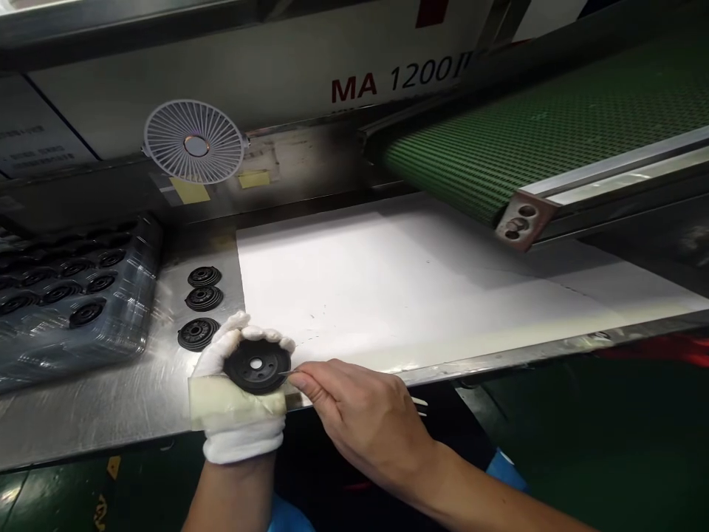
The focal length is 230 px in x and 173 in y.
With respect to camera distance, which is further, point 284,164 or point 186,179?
point 284,164

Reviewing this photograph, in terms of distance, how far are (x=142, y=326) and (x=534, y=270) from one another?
2.028 feet

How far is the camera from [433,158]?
34.2 cm

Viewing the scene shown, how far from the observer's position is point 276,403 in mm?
194

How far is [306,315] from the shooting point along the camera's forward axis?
0.350 metres

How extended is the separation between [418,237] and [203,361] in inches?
17.89

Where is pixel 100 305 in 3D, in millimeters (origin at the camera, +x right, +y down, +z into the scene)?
(-368, 79, 247)

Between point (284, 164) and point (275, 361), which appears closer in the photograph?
point (275, 361)

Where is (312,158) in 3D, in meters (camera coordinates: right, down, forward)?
(-0.101, -0.346, 0.555)

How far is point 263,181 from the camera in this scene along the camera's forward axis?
1.712ft

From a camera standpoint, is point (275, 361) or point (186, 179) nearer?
point (275, 361)

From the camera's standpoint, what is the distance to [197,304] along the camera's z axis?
0.332 meters

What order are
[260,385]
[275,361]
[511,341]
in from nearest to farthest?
1. [260,385]
2. [275,361]
3. [511,341]

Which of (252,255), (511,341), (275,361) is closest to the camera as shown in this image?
(275,361)

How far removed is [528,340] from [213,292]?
436mm

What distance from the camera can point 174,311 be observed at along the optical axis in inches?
15.44

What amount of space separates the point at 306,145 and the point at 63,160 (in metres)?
0.541

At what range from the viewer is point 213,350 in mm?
178

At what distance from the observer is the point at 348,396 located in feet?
0.616

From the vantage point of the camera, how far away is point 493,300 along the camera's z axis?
1.327ft

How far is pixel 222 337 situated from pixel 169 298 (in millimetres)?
322

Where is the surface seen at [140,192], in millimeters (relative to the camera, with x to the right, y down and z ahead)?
(-505, -238, 428)

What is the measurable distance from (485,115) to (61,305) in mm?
714
